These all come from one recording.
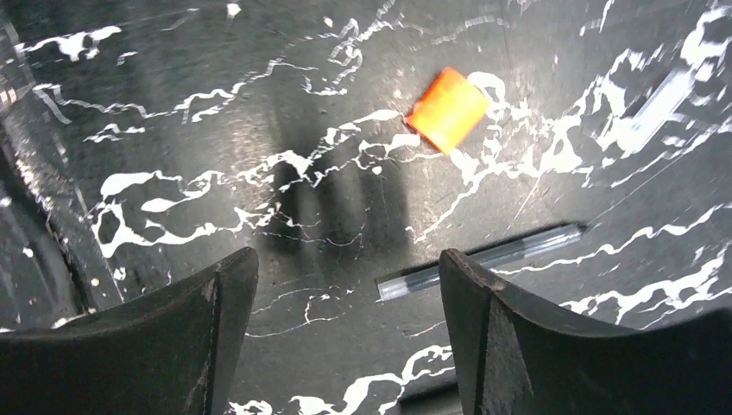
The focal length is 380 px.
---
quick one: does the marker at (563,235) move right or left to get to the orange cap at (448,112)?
left
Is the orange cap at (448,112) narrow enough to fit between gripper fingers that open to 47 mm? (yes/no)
Yes.
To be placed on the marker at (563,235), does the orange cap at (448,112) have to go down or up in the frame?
down
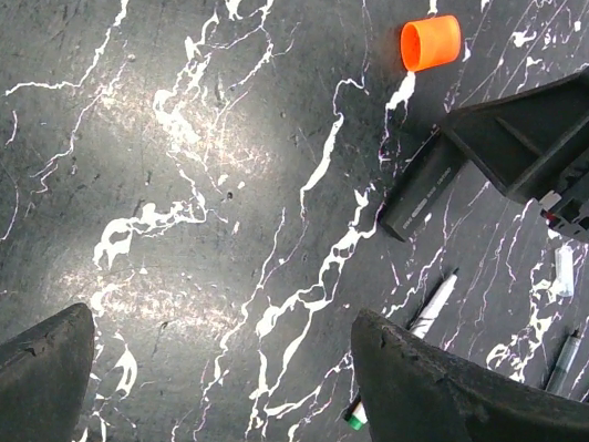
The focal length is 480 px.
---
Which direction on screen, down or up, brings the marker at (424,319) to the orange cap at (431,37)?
up
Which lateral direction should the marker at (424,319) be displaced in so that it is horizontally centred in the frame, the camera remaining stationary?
left
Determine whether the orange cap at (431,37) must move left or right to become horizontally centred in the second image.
left
